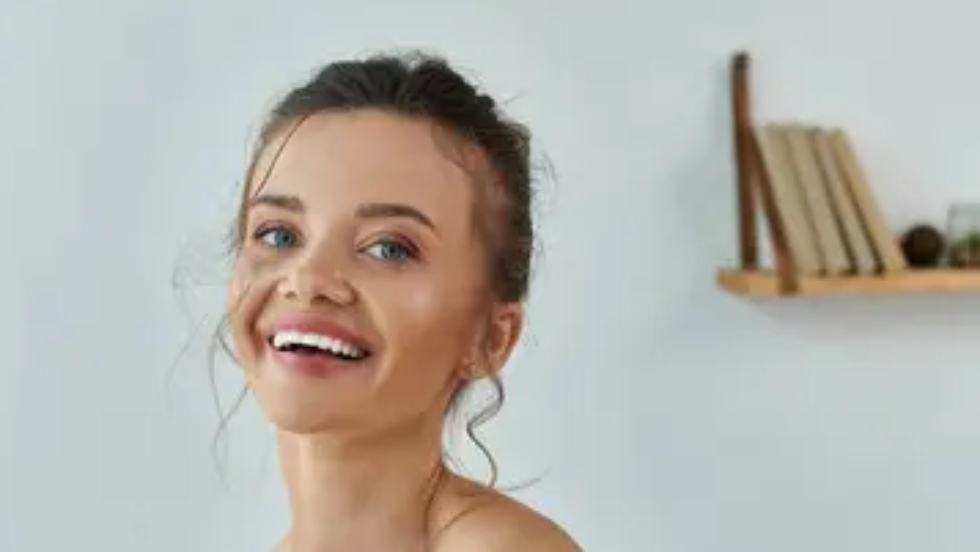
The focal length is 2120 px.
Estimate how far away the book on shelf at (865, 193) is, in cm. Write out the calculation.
Edges: (834, 128), (895, 272)
True size ≈ 21.4 cm
Apparent size = √((895 - 834)² + (272 - 128)²) = 156 px
Depth = focal length × true size / apparent size = 2120 × 21.4 / 156 = 290.8 cm
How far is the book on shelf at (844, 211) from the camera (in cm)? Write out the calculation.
Edges: (822, 128), (863, 275)
True size ≈ 20.9 cm
Apparent size = √((863 - 822)² + (275 - 128)²) = 153 px
Depth = focal length × true size / apparent size = 2120 × 20.9 / 153 = 289.6 cm
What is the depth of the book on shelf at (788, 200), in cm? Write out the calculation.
Edges: (764, 125), (812, 276)
True size ≈ 21.4 cm
Apparent size = √((812 - 764)² + (276 - 125)²) = 158 px
Depth = focal length × true size / apparent size = 2120 × 21.4 / 158 = 287.1 cm
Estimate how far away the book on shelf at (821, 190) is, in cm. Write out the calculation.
Edges: (797, 126), (835, 274)
True size ≈ 20.8 cm
Apparent size = √((835 - 797)² + (274 - 126)²) = 153 px
Depth = focal length × true size / apparent size = 2120 × 20.8 / 153 = 288.2 cm
